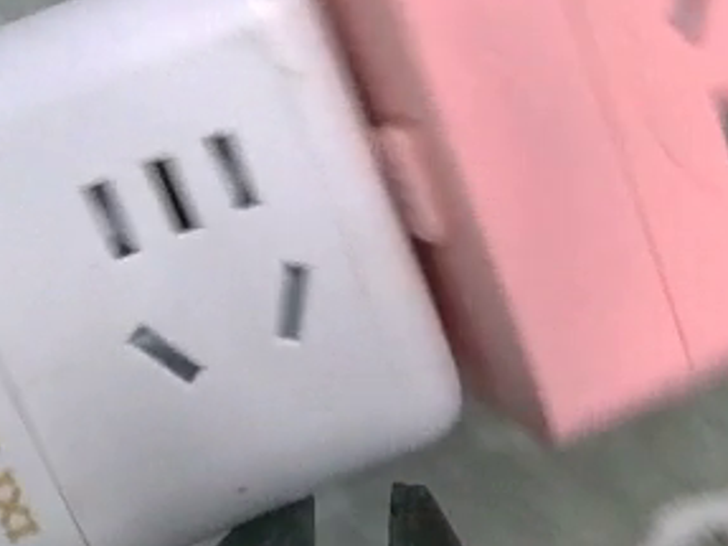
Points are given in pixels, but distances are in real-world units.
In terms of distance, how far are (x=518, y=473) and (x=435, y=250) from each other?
2.84 inches

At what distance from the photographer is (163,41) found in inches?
4.17

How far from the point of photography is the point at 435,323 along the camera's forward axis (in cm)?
11.4

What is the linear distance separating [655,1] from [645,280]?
0.086 ft

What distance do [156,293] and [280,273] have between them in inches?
0.48

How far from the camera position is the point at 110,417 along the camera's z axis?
10.8cm

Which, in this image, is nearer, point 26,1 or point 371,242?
point 371,242

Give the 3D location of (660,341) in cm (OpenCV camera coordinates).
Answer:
(2.9, 0.7, 10.7)

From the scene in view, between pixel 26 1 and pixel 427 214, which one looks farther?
pixel 26 1

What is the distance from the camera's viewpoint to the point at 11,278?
0.105 metres

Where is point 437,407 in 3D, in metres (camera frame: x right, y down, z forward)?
(0.008, 0.014, 0.113)

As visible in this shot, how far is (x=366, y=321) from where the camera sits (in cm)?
11.0

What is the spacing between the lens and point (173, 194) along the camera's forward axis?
10.7 cm

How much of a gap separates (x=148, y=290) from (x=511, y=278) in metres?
0.035

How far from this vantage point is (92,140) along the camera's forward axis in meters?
0.105

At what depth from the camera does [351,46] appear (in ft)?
0.386

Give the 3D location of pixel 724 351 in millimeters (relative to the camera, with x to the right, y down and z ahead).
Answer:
(36, 8, 108)

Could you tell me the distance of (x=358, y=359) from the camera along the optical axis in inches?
4.35
